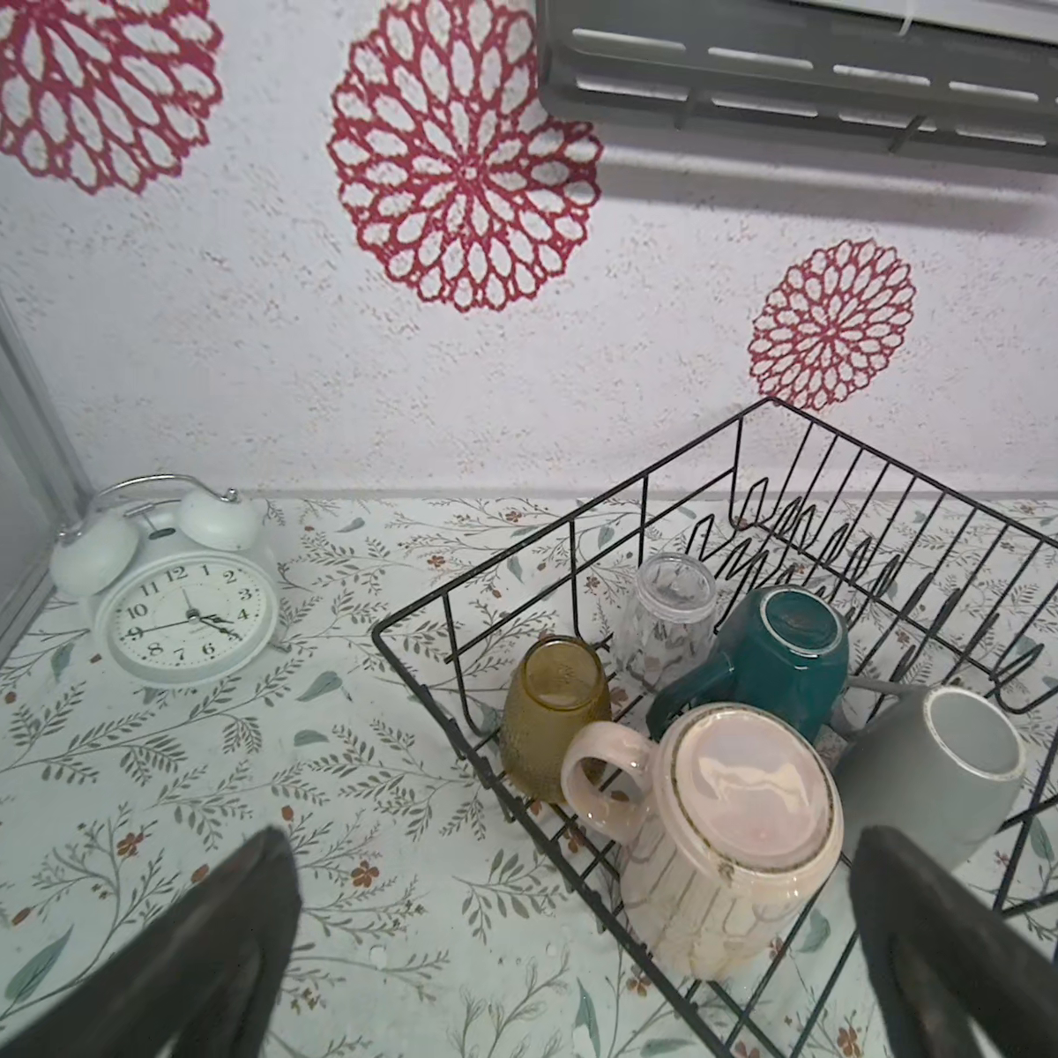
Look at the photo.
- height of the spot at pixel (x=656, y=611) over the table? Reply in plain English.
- Its height is 9.8cm.
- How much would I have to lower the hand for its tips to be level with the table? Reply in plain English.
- The tips are 28.1cm up.
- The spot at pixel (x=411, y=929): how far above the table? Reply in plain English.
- It's 0.0cm up.
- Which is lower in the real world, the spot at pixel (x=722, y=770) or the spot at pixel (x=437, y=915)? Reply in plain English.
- The spot at pixel (x=437, y=915) is lower.
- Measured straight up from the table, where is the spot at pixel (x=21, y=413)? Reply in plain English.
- Its height is 9.0cm.
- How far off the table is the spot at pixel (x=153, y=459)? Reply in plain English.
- Its height is 4.1cm.
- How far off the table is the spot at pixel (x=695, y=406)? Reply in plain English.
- Its height is 8.4cm.
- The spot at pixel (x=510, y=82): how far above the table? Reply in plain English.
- Its height is 32.6cm.
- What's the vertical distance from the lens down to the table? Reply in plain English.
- The camera is at 38.1cm.
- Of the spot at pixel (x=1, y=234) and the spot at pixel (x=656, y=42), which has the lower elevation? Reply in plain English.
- It's the spot at pixel (x=1, y=234).
